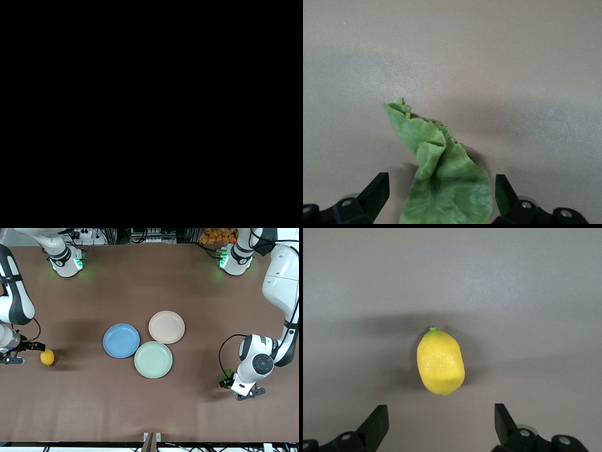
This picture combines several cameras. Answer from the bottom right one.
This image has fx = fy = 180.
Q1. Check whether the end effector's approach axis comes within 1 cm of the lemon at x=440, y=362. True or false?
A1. false

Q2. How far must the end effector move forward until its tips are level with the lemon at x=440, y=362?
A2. approximately 2.2 in

